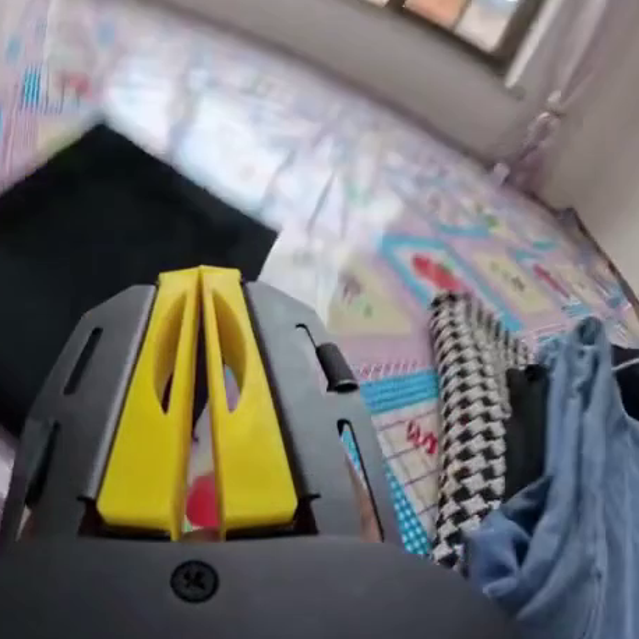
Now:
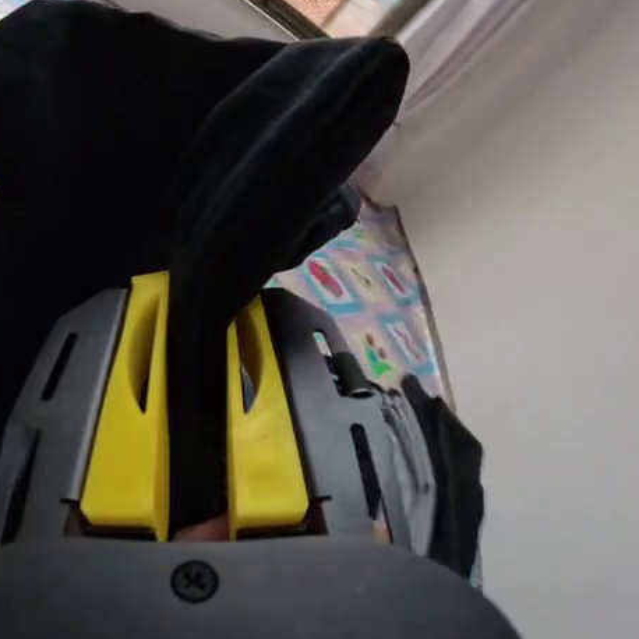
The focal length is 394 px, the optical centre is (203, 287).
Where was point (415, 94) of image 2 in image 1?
[569, 80]
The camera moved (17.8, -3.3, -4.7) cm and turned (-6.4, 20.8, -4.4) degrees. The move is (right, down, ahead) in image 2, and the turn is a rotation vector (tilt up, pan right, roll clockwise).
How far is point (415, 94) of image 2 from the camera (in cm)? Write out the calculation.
In image 1: (569, 80)
Lens distortion: too large to triangulate
Depth by eye ~ 153.3 cm
